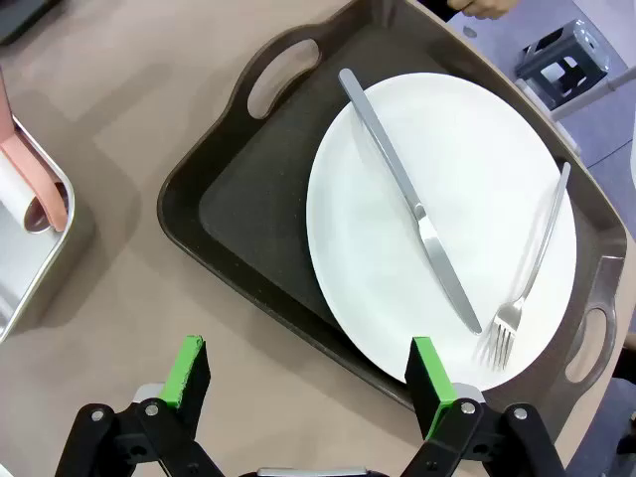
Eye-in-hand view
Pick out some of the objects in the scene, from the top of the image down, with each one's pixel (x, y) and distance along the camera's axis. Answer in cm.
1. gray plastic stool: [566, 63]; 134.8 cm
2. pink utensil: [37, 176]; 16.5 cm
3. white plate: [485, 180]; 28.3 cm
4. dark brown serving tray: [235, 203]; 24.4 cm
5. silver table knife: [442, 267]; 25.6 cm
6. silver metal tray: [33, 267]; 20.8 cm
7. silver fork: [505, 324]; 26.3 cm

